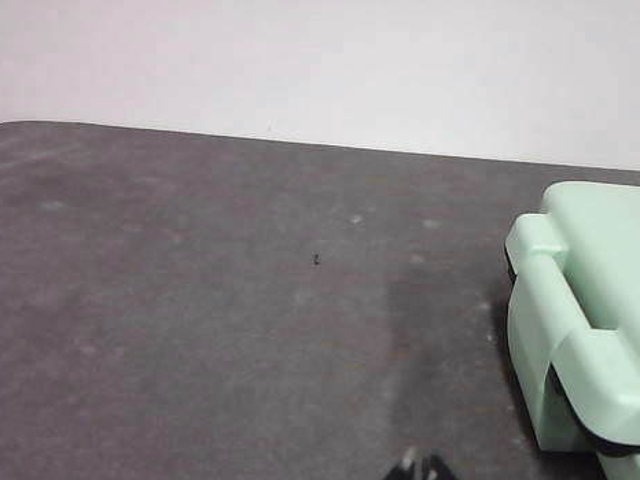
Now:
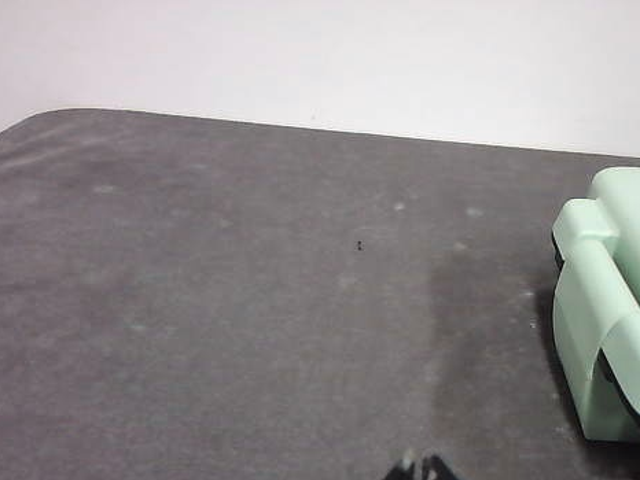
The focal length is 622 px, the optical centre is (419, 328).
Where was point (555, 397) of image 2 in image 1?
[511, 408]
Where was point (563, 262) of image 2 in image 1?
[516, 276]
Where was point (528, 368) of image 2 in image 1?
[484, 380]
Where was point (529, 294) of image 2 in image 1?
[485, 306]
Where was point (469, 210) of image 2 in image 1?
[425, 222]
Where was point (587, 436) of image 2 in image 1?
[541, 447]
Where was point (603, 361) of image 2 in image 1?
[553, 375]
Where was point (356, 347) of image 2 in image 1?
[313, 364]
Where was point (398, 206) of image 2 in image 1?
[356, 219]
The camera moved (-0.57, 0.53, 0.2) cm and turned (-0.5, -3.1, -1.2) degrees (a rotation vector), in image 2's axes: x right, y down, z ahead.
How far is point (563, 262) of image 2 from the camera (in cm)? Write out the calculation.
Same point in image 1: (516, 276)
Lens distortion: small
Without the rotation = (516, 276) rotated by (0.5, 3.1, 1.2) degrees = (552, 272)
Parallax in x = 552 - 563 = -11 px
Pixels from centre = 552 - 419 = 133 px
Depth = (focal length × move right - pixels from centre × move ahead) / parallax = (622 × (-0.57) - 133 × 0.2) / (-11) = (-354.54 - 26.6) / (-11) = -381.14 / (-11) = 34.6 cm
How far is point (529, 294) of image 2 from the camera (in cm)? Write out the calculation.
Same point in image 1: (485, 306)
Lens distortion: small
Without the rotation = (485, 306) rotated by (0.5, 3.1, 1.2) degrees = (520, 302)
Parallax in x = 520 - 529 = -9 px, too small to triangulate
Estimated depth ≈ 42.2 cm
